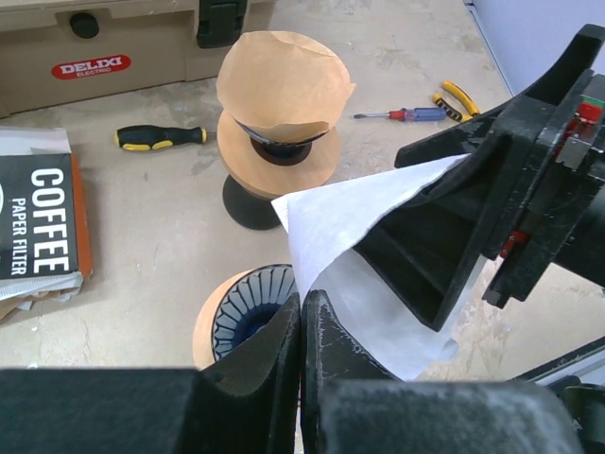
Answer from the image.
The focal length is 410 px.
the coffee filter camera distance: 37.0 centimetres
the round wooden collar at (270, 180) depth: 37.3 centimetres
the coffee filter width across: 10.1 centimetres
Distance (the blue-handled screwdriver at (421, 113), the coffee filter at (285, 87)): 32.5 centimetres
